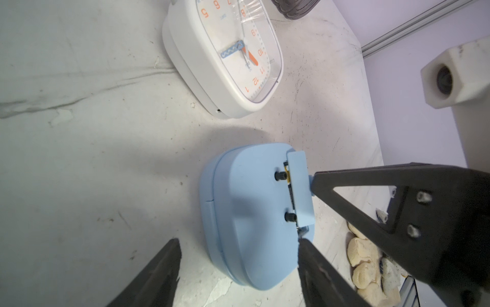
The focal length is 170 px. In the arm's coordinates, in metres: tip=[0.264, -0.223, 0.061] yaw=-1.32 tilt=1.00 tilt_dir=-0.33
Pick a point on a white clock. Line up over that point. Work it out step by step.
White clock: pixel (225, 53)
Spot straight below the gripper: (231, 246)
Gap right in the picture: about -0.014 m
Gap up in the picture: about 0.119 m
Picture right, in the arm's axes = (cos(yaw), sin(yaw)) = (cos(-1.32), sin(-1.32)) = (0.248, -0.969)
Picture up, in the arm's axes = (-sin(yaw), cos(yaw)) = (0.969, 0.248)
Move = gap right * picture right + gap up * picture up = -0.014 * (0.248, -0.969) + 0.119 * (0.969, 0.248) = (0.112, 0.043) m
Goal = tip + move = (0.264, -0.223) + (0.112, 0.043) = (0.376, -0.180) m
Distance to move = sqrt(0.112^2 + 0.043^2) = 0.120 m
Lined up before moving (within 0.02 m)? 0.120 >= 0.02, so no
